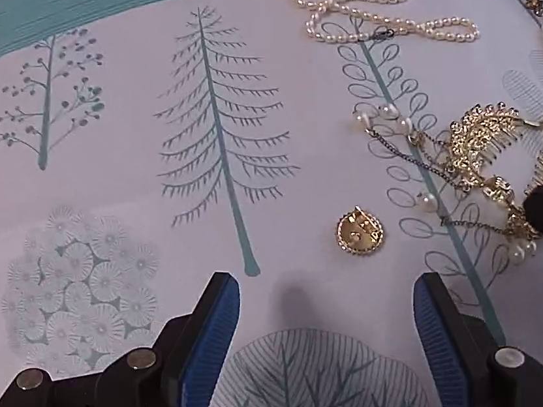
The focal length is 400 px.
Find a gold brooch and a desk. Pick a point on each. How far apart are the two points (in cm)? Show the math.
Gold brooch: pixel (361, 231), depth ≈ 16.6 cm
Desk: pixel (91, 127), depth ≈ 18.3 cm
Gap across the image ≈ 14.6 cm
Depth gap = 18.3 - 16.6 = 1.7 cm
Straight-line distance = √(gap across the image² + depth gap²) = √(14.6² + 1.7²) = 14.7 cm
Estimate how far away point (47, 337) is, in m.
0.14
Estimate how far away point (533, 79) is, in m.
0.21
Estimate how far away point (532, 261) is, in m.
0.16
